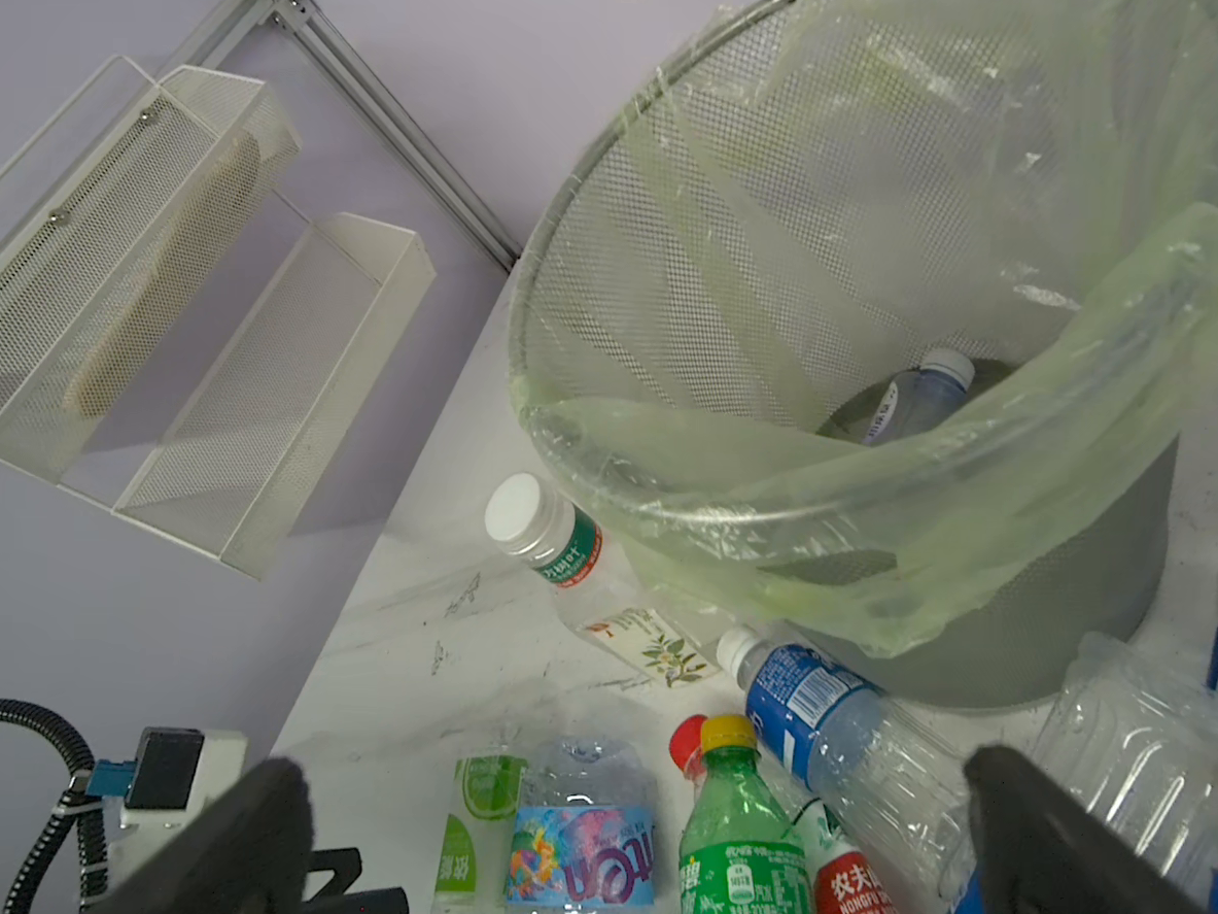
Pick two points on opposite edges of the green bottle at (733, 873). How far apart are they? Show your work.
Real size ≈ 5.8 cm
Opposite edges: (681, 877), (805, 869)
Size in pixels = √((805 − 681)² + (877 − 869)²) = 124 px
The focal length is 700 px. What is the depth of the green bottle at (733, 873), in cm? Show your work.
Depth = focal length × real size / size in pixels = 700 × 5.8 / 124 = 32.7 cm
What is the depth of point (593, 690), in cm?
52.1
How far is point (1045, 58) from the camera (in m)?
0.275
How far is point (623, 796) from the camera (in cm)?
43.2
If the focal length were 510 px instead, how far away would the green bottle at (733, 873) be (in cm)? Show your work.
Depth = focal length × real size / size in pixels = 510 × 5.8 / 124 = 23.9 cm
